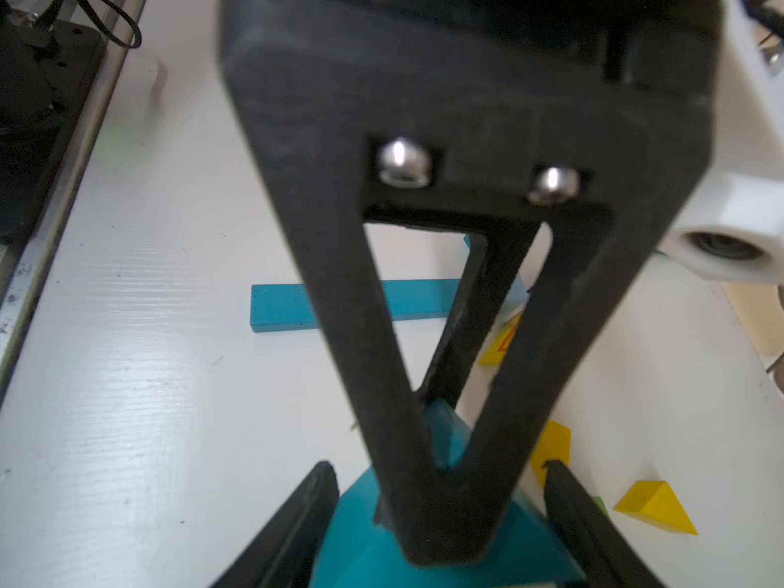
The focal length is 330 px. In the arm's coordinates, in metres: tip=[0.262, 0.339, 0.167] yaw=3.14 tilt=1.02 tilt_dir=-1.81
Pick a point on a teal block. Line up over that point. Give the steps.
Teal block: at (360, 562)
Going straight down, the gripper lands at: (438, 482)
Gap right in the picture ≈ -0.023 m
Gap up in the picture ≈ -0.014 m
Picture right, in the arm's axes = (cos(yaw), sin(yaw)) = (cos(3.14), sin(3.14)) = (-1.000, 0.002)
Picture up, in the arm's axes = (-sin(yaw), cos(yaw)) = (-0.002, -1.000)
Move = gap right · picture right + gap up · picture up = -0.023 · (-1.000, 0.002) + (-0.014) · (-0.002, -1.000) = (0.023, 0.014) m
Goal = tip + move = (0.262, 0.339) + (0.023, 0.014) = (0.285, 0.353) m
Distance to move = √(0.023² + 0.014²) = 0.027 m
Lined up before moving (within 0.02 m)? 0.027 ≥ 0.02, so no
